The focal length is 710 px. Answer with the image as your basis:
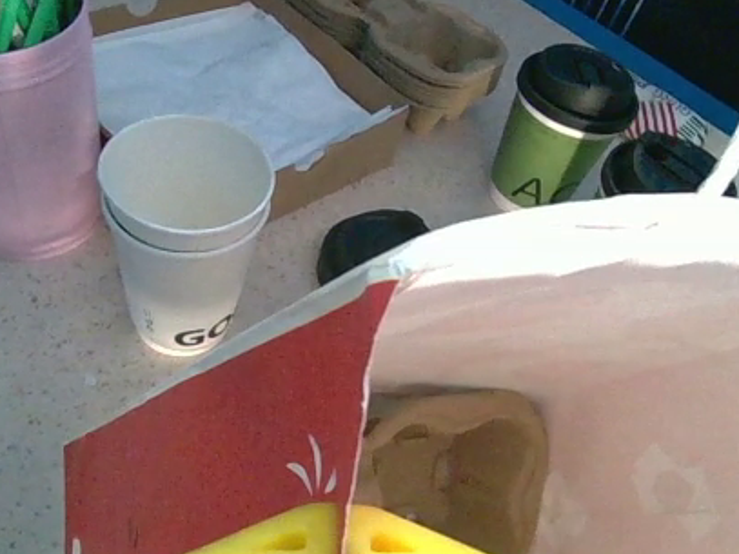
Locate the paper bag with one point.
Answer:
(656,378)

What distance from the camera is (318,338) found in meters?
0.098

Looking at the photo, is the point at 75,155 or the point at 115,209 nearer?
the point at 115,209

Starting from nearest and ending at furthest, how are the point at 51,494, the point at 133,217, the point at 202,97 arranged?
the point at 133,217 < the point at 51,494 < the point at 202,97

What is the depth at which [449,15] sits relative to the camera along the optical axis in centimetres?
62.5

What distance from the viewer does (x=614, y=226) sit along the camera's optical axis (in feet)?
0.320

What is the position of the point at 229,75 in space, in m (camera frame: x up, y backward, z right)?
(0.163, -0.567, -0.113)

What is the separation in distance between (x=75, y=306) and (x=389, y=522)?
0.399 metres

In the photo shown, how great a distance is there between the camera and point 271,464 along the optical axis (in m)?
0.105

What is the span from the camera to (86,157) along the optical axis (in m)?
0.430

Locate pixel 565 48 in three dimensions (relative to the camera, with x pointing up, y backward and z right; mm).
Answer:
(167, -525, 142)

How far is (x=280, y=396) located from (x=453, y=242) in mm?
35

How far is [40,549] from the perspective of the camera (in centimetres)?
34.1

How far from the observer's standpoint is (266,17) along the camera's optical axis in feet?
2.043

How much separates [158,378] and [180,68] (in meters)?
0.275

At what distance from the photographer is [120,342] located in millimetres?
427

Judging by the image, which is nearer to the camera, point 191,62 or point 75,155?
point 75,155

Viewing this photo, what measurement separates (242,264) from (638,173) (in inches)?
9.75
